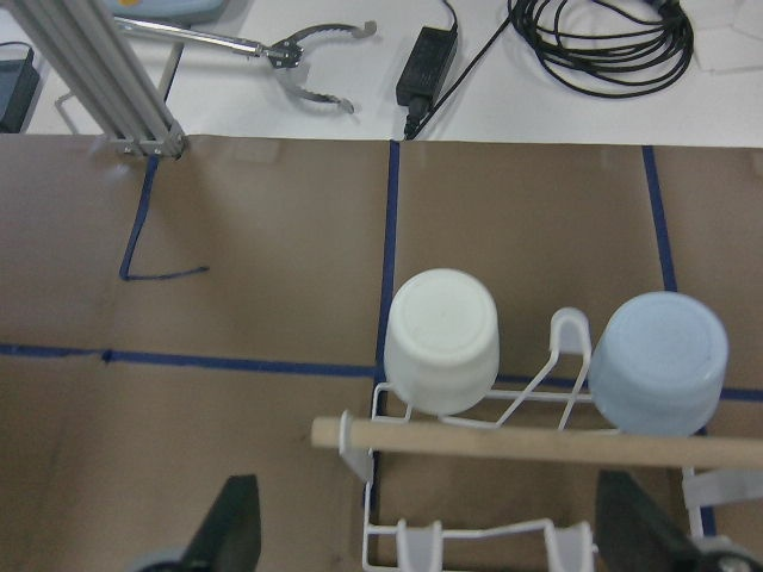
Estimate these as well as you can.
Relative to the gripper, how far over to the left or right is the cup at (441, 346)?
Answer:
That's 1.8 cm right.
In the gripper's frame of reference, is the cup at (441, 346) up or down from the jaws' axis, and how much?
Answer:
You need 1.2 cm up.
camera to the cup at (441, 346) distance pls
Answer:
The cup at (441, 346) sits about 28.8 cm away.
